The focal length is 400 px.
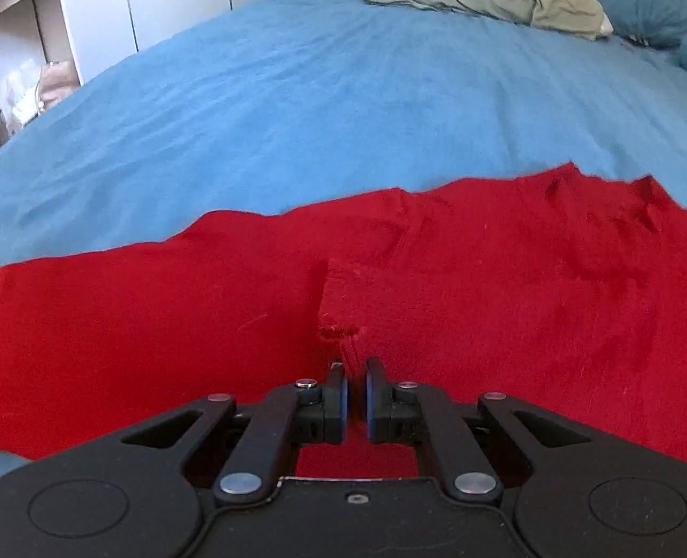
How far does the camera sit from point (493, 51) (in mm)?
512

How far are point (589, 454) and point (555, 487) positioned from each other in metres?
0.014

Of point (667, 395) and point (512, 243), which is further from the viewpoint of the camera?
point (512, 243)

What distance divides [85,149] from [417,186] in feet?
1.008

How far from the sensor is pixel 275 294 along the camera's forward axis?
186 mm

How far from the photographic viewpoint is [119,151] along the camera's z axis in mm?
299

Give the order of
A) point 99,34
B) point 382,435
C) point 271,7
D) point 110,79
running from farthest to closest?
1. point 271,7
2. point 99,34
3. point 110,79
4. point 382,435

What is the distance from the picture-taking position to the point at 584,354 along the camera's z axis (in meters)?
0.157

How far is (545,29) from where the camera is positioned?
714 millimetres

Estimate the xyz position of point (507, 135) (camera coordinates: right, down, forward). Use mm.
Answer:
(141, -124, 306)

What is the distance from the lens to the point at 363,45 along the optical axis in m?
0.497

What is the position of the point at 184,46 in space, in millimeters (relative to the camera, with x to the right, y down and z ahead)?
(-260, -373, 523)

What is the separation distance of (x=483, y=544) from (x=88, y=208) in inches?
11.87

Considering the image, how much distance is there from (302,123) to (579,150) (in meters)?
0.247

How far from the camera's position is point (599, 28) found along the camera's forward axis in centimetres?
68.4

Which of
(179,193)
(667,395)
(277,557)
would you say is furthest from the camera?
(179,193)

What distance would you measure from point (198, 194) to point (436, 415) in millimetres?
221

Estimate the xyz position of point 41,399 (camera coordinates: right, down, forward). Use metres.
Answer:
(-0.147, 0.058, 0.144)

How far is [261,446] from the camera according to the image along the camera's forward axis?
73mm

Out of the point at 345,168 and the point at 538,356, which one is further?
the point at 345,168

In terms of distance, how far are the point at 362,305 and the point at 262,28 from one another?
0.625 meters

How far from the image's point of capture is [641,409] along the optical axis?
0.136 m
